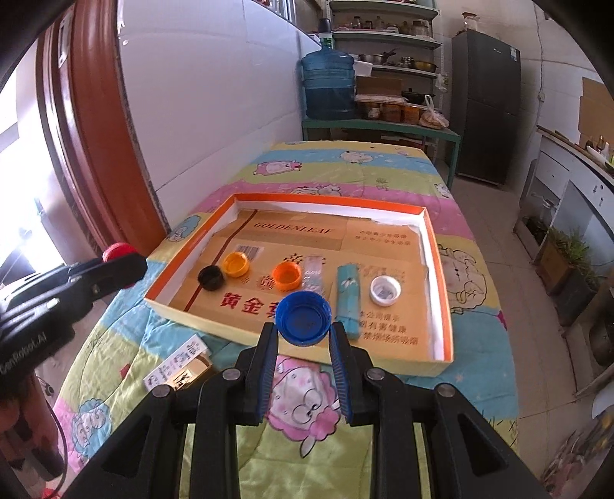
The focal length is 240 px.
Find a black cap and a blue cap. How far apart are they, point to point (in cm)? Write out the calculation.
Black cap: pixel (210, 278), depth ≈ 25.3 cm
Blue cap: pixel (303, 316), depth ≈ 12.5 cm
Gap across the image ≈ 10.8 cm
Depth gap = 25.3 - 12.5 = 12.8 cm
Total distance = √(gap across the image² + depth gap²) = √(10.8² + 12.8²) = 16.7 cm
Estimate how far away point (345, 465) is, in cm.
12.4
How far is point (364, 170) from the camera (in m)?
0.484
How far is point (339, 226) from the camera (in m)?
0.323
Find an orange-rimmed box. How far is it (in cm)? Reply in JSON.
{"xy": [399, 361], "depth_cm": 15.4}
